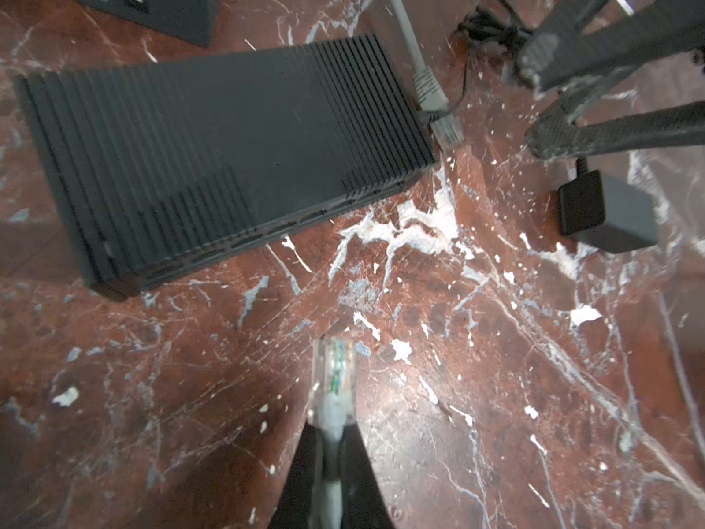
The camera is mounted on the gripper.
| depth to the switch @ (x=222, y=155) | 102 mm |
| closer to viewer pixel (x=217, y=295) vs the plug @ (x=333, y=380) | The plug @ (x=333, y=380) |
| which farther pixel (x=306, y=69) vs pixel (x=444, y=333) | Pixel (x=444, y=333) |
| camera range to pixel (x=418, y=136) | 137 mm |
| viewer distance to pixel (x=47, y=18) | 112 mm |
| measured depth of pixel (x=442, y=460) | 138 mm |
